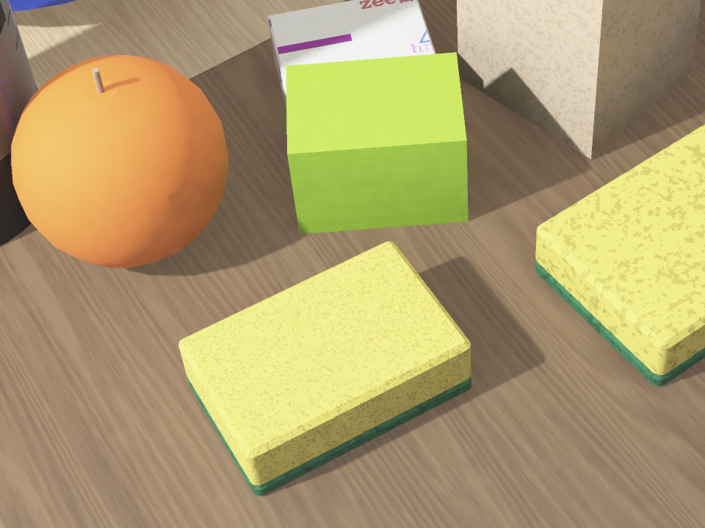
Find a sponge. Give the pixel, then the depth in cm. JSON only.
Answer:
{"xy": [326, 366], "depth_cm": 51.7}

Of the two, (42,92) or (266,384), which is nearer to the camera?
(266,384)

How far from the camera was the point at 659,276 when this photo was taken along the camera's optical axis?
0.533 metres

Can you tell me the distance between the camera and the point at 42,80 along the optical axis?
25.77 inches

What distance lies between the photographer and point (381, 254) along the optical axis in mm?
546

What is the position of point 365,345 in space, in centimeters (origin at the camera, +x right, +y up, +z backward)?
(0.4, -2.8, -52.2)

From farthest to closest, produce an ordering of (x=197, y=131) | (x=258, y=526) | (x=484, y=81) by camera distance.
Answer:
(x=484, y=81)
(x=197, y=131)
(x=258, y=526)

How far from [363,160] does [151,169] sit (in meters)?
0.079

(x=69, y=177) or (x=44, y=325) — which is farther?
(x=44, y=325)

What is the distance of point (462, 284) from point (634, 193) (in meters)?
0.071

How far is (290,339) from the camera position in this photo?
0.525 m

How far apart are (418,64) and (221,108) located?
0.325 feet

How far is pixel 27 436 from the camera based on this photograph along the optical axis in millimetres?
541

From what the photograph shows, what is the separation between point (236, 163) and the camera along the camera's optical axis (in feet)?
2.024

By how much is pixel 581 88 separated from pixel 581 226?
61 millimetres

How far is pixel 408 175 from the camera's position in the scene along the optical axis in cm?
56.7

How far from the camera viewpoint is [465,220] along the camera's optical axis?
588 mm

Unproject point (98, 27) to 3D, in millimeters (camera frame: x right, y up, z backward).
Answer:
(-112, 105, -673)
